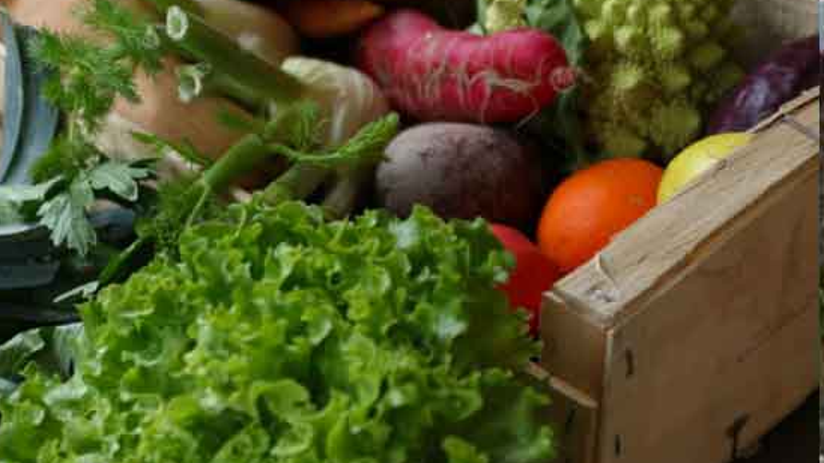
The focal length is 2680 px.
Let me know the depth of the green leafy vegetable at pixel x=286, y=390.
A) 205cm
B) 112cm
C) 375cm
B
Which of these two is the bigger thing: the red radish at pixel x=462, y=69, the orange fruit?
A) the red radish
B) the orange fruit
A
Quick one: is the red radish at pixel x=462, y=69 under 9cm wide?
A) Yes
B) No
A
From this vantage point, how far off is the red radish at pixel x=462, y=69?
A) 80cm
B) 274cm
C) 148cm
C
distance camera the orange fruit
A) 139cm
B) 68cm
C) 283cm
A
